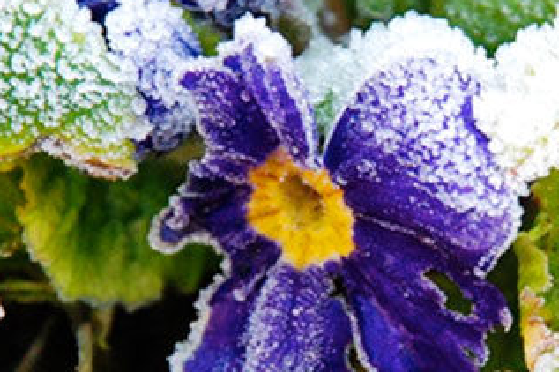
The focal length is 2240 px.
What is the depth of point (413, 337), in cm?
16.9
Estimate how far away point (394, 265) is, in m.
0.169
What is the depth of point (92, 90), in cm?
16.1
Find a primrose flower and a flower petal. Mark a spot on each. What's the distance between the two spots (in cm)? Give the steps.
Primrose flower: at (339, 238), depth ~ 17.3 cm
Flower petal: at (424, 143), depth ~ 16.3 cm
Offset in the image plane ~ 0.9 cm
Depth offset = 17.3 - 16.3 = 1.0 cm
Straight-line distance = sqrt(offset in the image plane**2 + depth offset**2) = sqrt(0.9**2 + 1.0**2) = 1.3 cm
